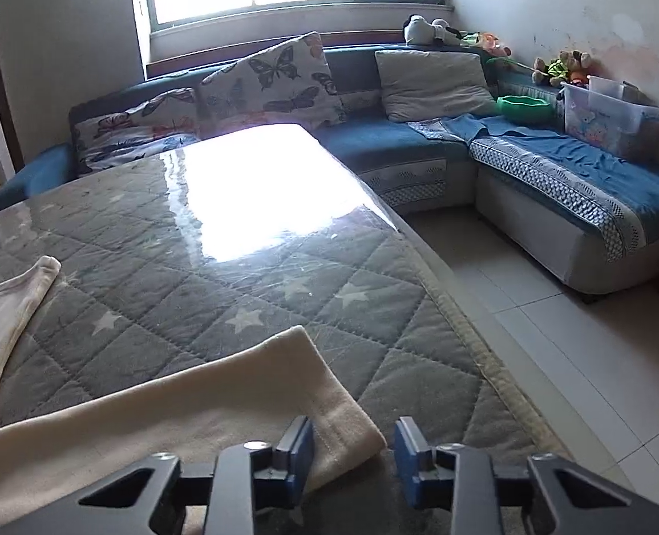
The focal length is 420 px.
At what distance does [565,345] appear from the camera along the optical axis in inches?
42.44

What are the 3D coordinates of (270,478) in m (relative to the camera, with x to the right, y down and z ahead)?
(-0.014, 0.047, 0.085)

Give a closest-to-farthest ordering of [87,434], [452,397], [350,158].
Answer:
[87,434], [452,397], [350,158]

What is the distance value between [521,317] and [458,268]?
31.7 centimetres

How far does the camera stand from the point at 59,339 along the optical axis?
23.6 centimetres

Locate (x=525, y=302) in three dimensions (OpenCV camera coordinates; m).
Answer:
(0.633, 0.099, 1.260)

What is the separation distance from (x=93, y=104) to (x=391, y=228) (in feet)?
6.779

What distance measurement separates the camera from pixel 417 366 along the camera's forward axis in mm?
190

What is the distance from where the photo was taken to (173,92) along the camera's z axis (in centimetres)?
179.1

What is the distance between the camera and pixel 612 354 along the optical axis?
3.353ft

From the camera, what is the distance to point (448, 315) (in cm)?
22.0

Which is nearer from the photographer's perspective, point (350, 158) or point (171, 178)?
point (171, 178)

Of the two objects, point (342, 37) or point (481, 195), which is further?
point (342, 37)

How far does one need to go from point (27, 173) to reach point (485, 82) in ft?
7.361

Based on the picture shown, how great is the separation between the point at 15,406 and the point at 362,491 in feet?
0.673

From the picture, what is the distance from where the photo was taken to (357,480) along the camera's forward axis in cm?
13.5

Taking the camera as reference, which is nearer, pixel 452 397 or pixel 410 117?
pixel 452 397

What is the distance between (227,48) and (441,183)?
1.453m

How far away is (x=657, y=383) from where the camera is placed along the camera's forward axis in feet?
2.954

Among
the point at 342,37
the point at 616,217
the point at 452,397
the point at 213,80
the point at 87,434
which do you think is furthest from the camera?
the point at 342,37

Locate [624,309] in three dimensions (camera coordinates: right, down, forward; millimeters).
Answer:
(998, 108, 1177)

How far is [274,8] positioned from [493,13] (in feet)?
4.698

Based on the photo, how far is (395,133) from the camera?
1.738 m
